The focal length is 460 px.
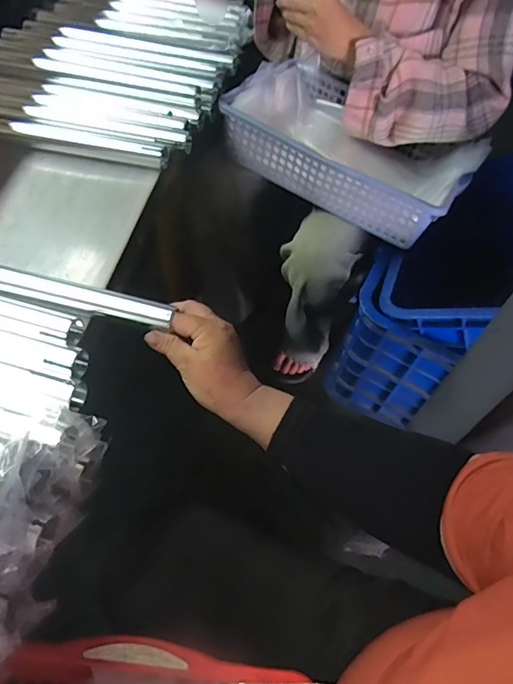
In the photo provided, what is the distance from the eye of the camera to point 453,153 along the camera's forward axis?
735 mm

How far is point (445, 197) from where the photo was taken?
646mm

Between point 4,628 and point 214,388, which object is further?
point 214,388

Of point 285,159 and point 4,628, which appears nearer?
point 4,628

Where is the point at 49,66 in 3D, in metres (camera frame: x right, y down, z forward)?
(-0.295, -0.393, 0.658)

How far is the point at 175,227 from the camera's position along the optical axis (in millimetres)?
748

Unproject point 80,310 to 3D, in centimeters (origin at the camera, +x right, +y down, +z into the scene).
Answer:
(-17.1, -3.1, 44.7)

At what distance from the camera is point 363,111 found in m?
0.69

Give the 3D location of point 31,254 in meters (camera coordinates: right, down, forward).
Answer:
(-0.247, -0.096, 0.505)

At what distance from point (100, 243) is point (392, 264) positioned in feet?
1.45

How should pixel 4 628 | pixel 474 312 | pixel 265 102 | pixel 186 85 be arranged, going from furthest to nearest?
pixel 265 102 → pixel 186 85 → pixel 474 312 → pixel 4 628

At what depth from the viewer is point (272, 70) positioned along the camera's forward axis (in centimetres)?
76.4

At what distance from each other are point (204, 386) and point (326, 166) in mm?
393

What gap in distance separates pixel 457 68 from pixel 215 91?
34.7 centimetres

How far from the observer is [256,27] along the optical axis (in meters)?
0.82

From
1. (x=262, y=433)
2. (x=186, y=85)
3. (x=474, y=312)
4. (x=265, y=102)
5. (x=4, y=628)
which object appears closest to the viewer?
(x=4, y=628)

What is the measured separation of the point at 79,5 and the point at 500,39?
2.332 feet

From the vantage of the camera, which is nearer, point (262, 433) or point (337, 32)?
point (262, 433)

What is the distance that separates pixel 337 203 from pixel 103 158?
0.33 m

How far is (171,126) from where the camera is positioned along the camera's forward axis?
620 mm

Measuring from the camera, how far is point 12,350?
1.330 ft

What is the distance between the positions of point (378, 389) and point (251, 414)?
42.3 centimetres

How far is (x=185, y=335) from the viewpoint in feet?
1.41
